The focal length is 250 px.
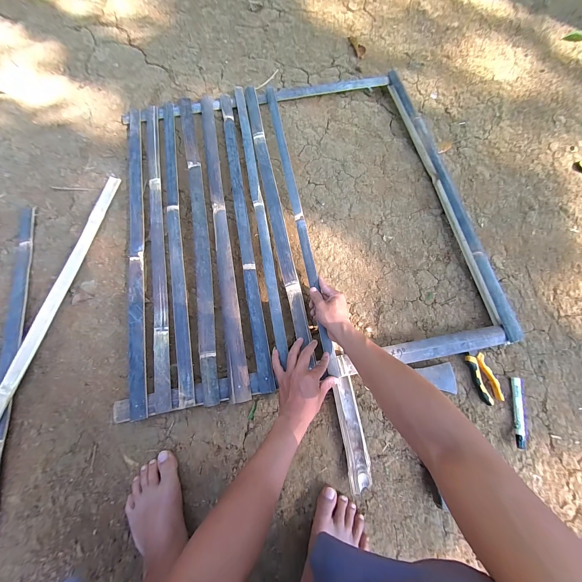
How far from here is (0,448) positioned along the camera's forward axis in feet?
1.616

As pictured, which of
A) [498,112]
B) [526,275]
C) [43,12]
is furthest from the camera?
[43,12]

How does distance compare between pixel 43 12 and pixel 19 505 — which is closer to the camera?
pixel 19 505

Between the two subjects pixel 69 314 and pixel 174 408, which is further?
pixel 69 314

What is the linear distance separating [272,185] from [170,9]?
94.7 cm

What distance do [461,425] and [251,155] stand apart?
2.486 ft

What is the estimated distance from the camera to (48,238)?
2.139 ft

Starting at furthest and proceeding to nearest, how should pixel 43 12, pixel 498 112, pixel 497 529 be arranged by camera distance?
pixel 43 12 → pixel 498 112 → pixel 497 529

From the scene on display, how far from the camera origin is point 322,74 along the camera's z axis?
878 millimetres

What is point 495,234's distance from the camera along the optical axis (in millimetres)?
695

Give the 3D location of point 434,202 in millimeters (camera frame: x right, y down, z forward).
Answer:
(410, -252, 706)

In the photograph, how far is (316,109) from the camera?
82.4 cm

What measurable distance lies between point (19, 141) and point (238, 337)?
3.067 feet

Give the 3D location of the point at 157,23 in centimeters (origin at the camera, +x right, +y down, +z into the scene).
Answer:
(-49.8, -100.0, 92.2)

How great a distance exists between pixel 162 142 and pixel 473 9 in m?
1.335

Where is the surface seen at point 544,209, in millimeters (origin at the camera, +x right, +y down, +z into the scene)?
(742, -239, 723)

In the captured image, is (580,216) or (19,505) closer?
(19,505)

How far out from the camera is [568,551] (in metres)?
0.181

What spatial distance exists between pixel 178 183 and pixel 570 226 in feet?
3.722

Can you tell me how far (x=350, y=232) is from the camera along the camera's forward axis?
0.679 meters

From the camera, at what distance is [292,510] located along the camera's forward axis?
473 millimetres

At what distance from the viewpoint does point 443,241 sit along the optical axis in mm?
672

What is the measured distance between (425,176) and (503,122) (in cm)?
39.0
